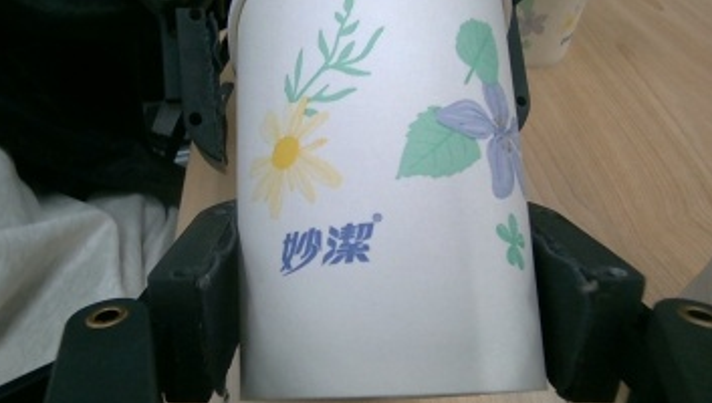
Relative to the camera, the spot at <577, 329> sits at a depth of 2.9in.
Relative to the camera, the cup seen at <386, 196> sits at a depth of 2.9in.
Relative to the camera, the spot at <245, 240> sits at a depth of 3.3in.
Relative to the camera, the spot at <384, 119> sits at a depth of 3.0in.
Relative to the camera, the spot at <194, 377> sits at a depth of 2.8in.
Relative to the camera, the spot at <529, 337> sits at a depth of 3.0in.
